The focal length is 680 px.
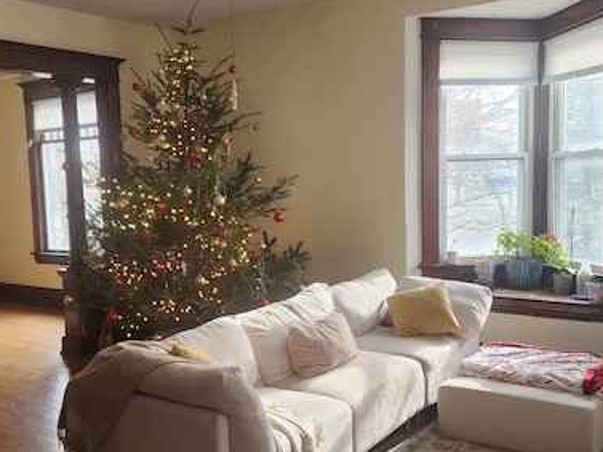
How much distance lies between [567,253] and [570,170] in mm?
628

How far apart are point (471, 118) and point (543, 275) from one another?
4.39 feet

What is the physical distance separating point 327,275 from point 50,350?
8.35ft

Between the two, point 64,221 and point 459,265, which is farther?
point 64,221

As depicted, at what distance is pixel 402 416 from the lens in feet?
12.3

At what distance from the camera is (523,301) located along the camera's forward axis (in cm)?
504

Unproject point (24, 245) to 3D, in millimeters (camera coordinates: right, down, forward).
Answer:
(-3325, 229, 7895)

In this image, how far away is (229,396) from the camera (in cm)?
247

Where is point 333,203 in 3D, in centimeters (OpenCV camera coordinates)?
(25, -18, 568)

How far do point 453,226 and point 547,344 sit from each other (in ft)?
3.92

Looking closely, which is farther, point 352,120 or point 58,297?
point 58,297

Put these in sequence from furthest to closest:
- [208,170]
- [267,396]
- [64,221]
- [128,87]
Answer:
[64,221] > [128,87] > [208,170] > [267,396]

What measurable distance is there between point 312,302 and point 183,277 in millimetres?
1174

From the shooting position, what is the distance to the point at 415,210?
5436mm

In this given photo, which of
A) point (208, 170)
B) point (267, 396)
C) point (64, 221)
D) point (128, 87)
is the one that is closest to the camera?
point (267, 396)

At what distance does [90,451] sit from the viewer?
8.90 ft

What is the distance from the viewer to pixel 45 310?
24.9 feet

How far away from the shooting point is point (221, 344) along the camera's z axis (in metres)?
3.33

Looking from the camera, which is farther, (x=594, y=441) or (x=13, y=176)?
(x=13, y=176)

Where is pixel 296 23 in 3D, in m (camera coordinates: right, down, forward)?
(-0.05, -1.68, 5.72)

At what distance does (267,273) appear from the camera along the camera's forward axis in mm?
5286

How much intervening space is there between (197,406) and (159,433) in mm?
207

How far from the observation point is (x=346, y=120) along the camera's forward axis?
5555mm
